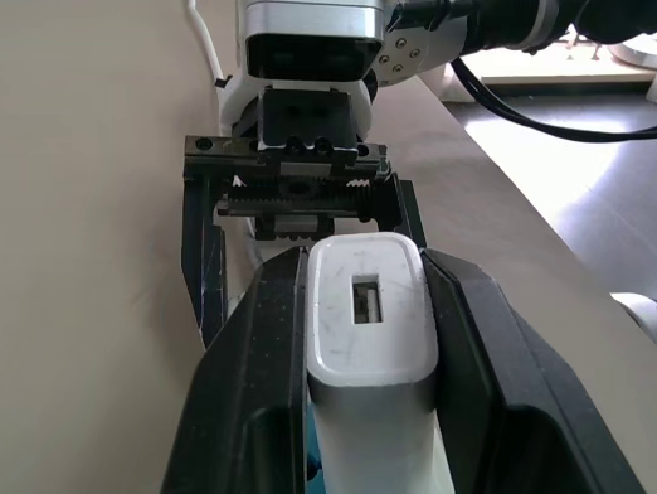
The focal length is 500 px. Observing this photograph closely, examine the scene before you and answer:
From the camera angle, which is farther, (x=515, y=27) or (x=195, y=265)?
(x=515, y=27)

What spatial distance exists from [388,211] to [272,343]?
0.407 feet

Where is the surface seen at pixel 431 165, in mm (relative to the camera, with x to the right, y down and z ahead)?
(62, -49, 302)

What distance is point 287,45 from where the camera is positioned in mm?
139

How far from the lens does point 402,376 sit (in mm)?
77

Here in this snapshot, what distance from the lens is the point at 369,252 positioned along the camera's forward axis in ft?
0.32

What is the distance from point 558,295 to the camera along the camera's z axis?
229 millimetres

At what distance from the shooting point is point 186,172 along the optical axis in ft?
0.56

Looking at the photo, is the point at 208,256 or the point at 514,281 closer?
the point at 208,256

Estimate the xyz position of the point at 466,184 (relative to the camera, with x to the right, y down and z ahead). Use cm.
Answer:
(8.0, -3.6, 28.9)

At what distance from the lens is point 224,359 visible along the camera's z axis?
67 millimetres

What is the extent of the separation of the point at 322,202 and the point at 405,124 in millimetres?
162

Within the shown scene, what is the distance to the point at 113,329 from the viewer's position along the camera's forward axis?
0.20m

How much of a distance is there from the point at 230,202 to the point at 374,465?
12.1 cm

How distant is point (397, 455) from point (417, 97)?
0.32 meters

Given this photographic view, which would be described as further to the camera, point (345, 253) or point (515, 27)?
point (515, 27)

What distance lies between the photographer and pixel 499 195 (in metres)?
0.28

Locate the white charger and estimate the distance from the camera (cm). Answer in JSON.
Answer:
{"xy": [369, 366], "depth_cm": 7.8}
